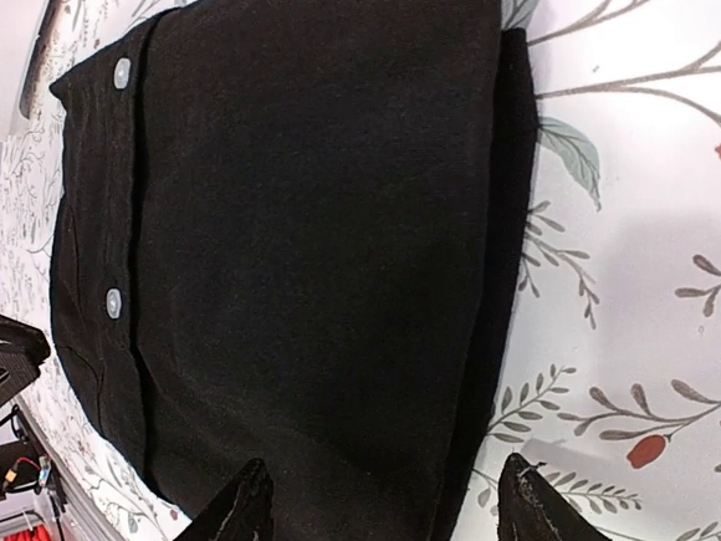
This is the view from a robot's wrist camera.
Which way the pale button located at (123,65) moves to reach the plain black cloth shirt located at (292,204), left or right in the image: right.
The vertical direction in the picture that takes the pale button located at (123,65) to the plain black cloth shirt located at (292,204) is down.
